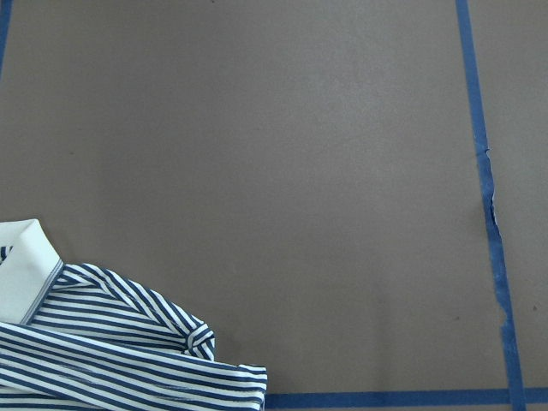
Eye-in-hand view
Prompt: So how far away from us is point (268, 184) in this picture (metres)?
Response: 0.307 m

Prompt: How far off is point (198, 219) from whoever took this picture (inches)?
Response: 11.9 in

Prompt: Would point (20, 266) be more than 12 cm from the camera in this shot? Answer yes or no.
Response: yes

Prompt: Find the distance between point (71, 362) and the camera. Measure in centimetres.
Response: 27.1 cm

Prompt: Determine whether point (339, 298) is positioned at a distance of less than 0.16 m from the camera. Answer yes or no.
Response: no

